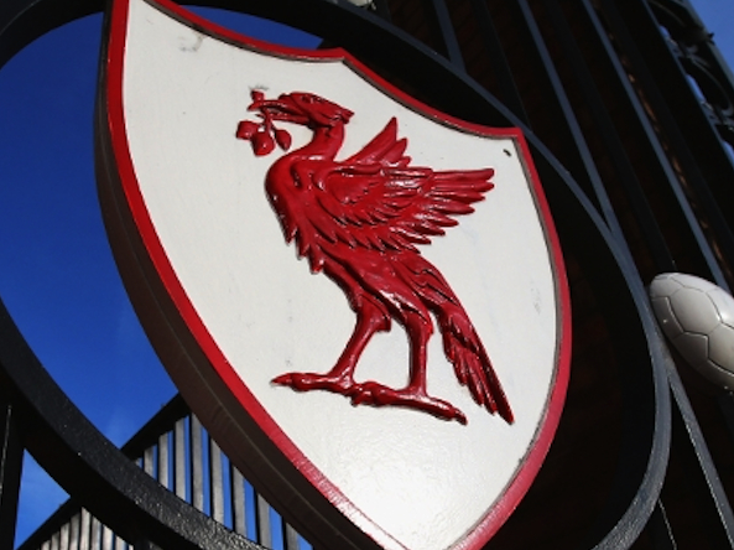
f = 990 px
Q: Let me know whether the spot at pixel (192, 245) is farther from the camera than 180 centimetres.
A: no
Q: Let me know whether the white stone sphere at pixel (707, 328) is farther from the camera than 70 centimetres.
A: yes
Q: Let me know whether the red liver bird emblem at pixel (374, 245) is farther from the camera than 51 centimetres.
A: yes
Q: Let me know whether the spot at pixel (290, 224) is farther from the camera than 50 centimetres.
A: yes
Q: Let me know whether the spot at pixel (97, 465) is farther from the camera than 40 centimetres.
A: yes
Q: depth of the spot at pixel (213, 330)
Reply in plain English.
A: Seen from the camera, the spot at pixel (213, 330) lies at a depth of 36.0 inches.
